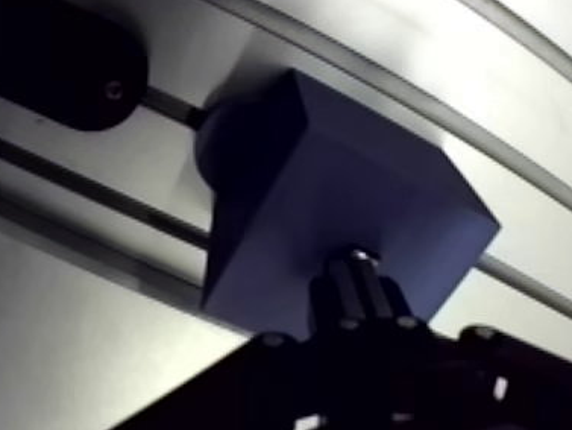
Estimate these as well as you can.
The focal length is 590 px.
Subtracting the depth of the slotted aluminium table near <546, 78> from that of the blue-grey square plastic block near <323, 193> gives -2 in.
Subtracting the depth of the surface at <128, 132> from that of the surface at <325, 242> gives -2 in.
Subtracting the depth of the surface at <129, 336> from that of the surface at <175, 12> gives -2 in.
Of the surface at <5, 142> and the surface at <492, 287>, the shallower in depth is the surface at <5, 142>.
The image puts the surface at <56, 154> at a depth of 9 in.
